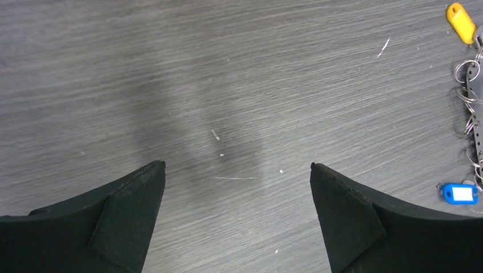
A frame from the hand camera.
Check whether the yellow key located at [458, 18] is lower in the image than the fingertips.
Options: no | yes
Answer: no
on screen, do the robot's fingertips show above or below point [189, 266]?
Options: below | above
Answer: above
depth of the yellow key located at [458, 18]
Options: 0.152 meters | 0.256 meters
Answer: 0.256 meters
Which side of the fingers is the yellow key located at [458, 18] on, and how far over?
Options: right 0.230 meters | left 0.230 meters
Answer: right 0.230 meters
